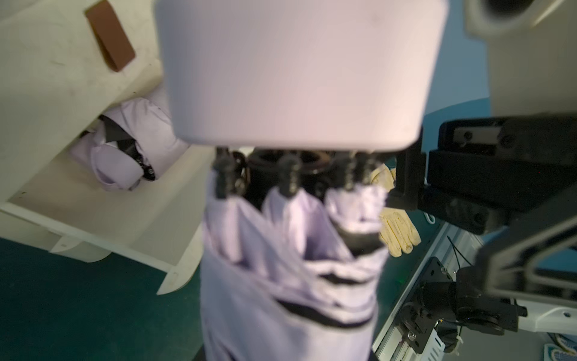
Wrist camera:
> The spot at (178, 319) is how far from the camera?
About 0.260 m.
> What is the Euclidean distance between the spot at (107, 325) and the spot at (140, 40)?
About 0.284 m.
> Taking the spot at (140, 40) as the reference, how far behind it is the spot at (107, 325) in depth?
About 0.066 m.
